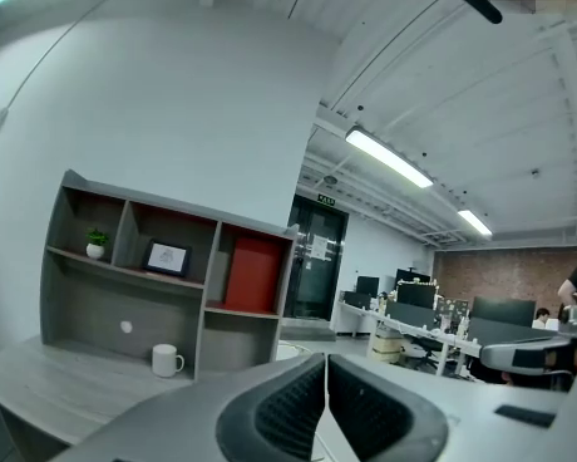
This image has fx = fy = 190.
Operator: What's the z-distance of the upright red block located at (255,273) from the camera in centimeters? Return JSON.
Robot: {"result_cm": 70.8}
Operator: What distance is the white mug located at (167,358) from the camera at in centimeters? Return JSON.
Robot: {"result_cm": 51.5}
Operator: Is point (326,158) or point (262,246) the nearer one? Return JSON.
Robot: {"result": "point (262,246)"}
